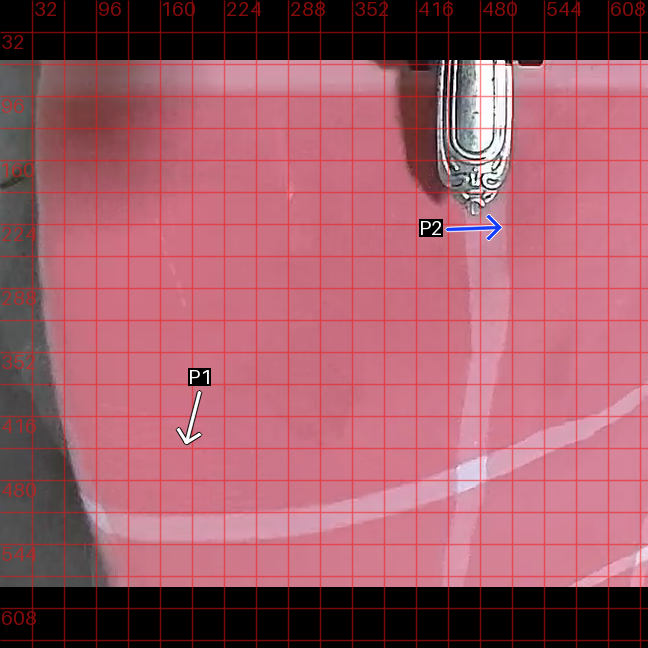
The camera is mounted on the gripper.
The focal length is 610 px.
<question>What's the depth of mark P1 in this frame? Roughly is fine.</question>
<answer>In camera coordinates, mark P1 has a depth of 5 inches.</answer>
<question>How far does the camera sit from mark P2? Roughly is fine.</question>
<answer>The camera depth at mark P2 is 5 inches.</answer>
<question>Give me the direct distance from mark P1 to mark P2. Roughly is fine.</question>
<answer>The distance from mark P1 to mark P2 is 3 inches.</answer>
